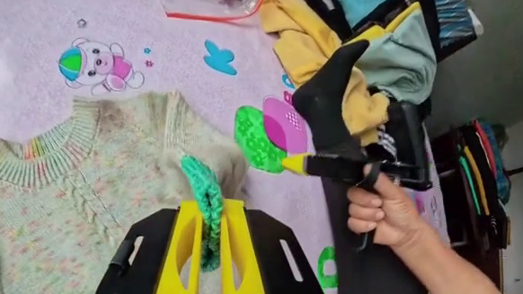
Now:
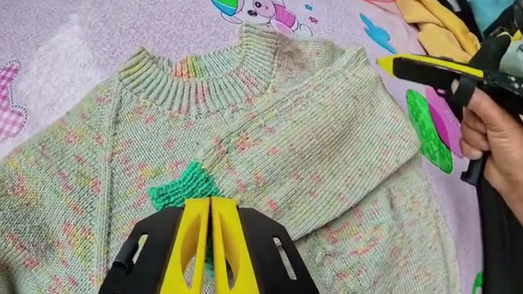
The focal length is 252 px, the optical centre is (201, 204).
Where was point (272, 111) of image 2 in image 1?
[96, 171]
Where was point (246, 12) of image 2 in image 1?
[87, 73]
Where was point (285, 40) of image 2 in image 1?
[107, 104]
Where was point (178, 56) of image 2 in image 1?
[29, 135]
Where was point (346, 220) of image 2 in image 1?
hidden
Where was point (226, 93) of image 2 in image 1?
[58, 165]
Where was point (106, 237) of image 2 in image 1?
out of view
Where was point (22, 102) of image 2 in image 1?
out of view
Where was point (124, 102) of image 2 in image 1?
out of view
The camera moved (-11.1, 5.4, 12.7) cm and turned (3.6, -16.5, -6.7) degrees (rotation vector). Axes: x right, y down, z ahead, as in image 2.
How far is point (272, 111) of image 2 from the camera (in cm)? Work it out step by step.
Match in image 1: (96, 171)
Lens distortion: too large to triangulate
Depth ≈ 22.7 cm
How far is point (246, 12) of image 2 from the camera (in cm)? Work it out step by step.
Match in image 1: (87, 73)
Lens distortion: too large to triangulate
Depth ≈ 27.1 cm
